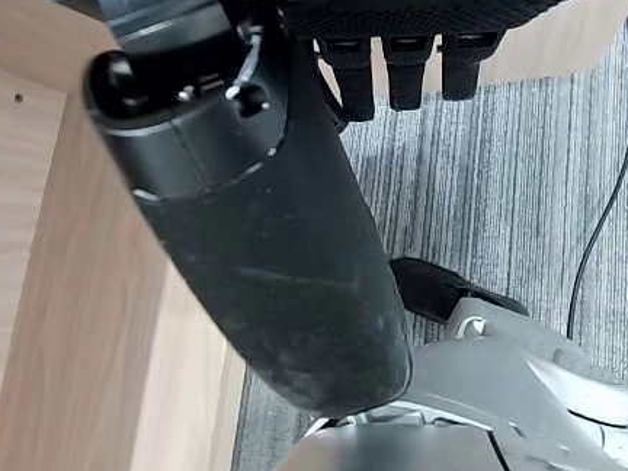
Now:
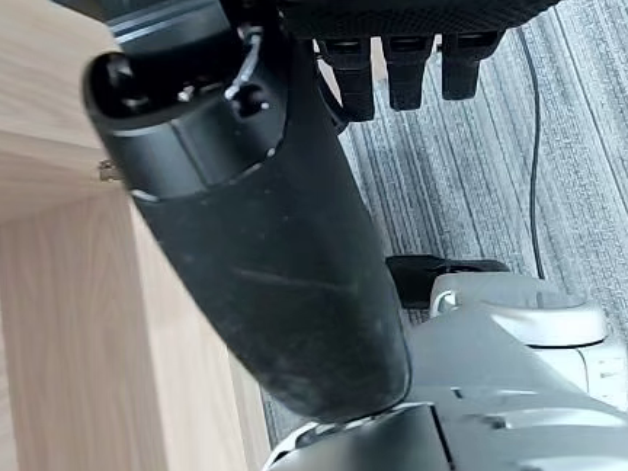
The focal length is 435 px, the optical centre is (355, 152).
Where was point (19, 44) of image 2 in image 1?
out of view
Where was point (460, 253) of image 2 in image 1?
[486, 281]
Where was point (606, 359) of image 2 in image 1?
[627, 447]
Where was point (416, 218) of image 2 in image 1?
[455, 232]
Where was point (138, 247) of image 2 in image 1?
hidden
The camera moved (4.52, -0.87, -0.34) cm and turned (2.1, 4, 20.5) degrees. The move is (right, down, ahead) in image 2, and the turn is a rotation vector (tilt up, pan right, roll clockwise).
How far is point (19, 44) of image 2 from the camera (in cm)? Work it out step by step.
Same point in image 1: out of view, so can't triangulate
Depth by eye ≈ 26.4 cm
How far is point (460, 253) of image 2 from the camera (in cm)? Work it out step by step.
Same point in image 1: (486, 281)
Lens distortion: small
With the camera's turn undone = (486, 281) rotated by (-2.1, -4, -20.5) degrees = (494, 247)
Parallax in x = 494 - 460 = 34 px
Pixels from centre = 494 - 355 = 139 px
Depth = (focal length · move right - pixels from centre · move ahead) / parallax = (435 · 4.52 - 139 · (-0.34)) / 34 = (1966.2 - (-47.26)) / 34 = 2013.46 / 34 = 59.2 cm
